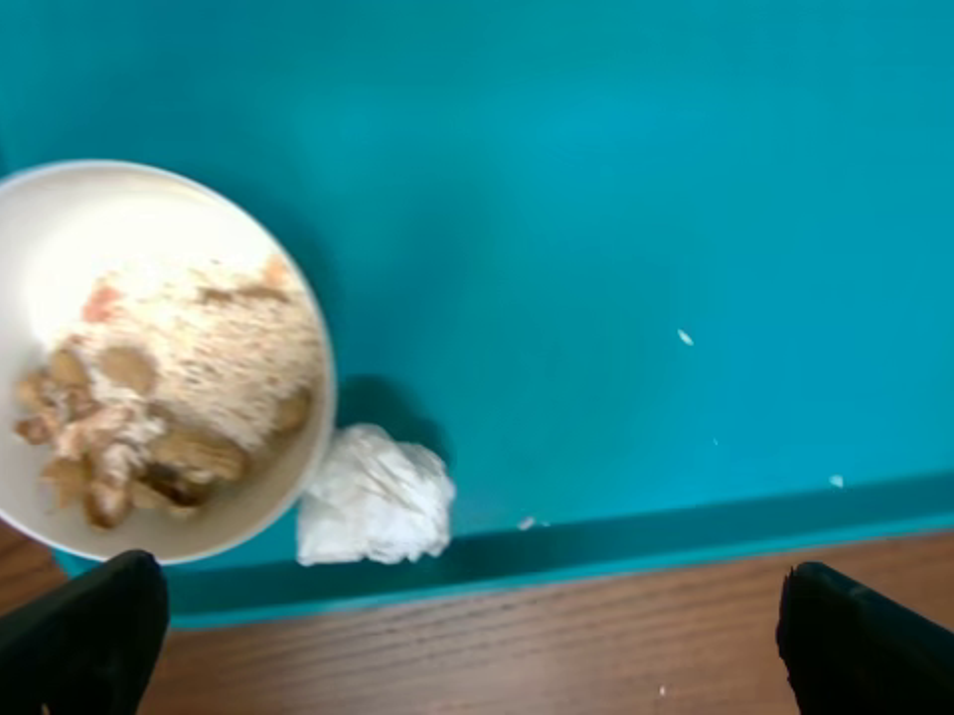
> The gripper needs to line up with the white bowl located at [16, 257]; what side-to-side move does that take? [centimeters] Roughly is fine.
Left 14 cm.
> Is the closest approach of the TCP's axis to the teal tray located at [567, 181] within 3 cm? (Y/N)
N.
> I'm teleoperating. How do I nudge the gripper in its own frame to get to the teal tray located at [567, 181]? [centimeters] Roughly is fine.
Right 3 cm, then up 3 cm, then forward 16 cm.
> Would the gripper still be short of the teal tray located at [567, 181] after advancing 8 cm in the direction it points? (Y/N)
Y.
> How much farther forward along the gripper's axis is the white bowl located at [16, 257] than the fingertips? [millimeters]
117 mm.
